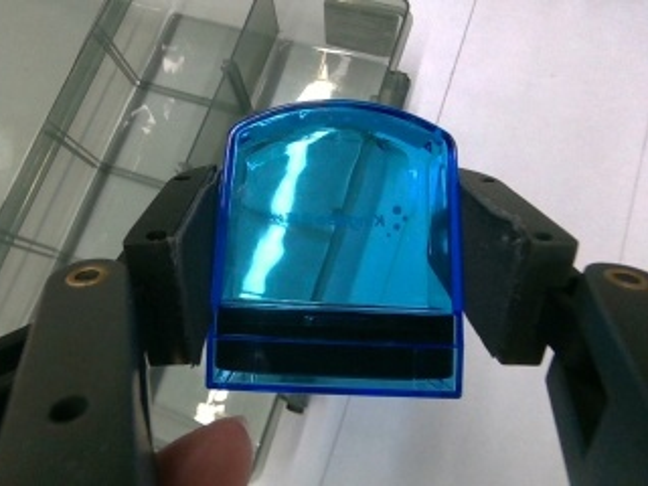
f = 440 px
**Question:** What's the distance from my viewpoint to the point at 341,357? Answer in a sentence.
**Answer:** Along the camera's viewing axis, the point at 341,357 is 0.082 m out.

**Question:** Hey, which is nearer the camera, the point at 108,144 or the point at 339,280? Answer in a sentence.
**Answer:** Out of the point at 108,144 and the point at 339,280, closest to the camera is the point at 339,280.

**Question:** What's the distance from my viewpoint to the point at 606,183? Answer in a sentence.
**Answer:** Looking through the camera, the point at 606,183 is about 0.205 m away.

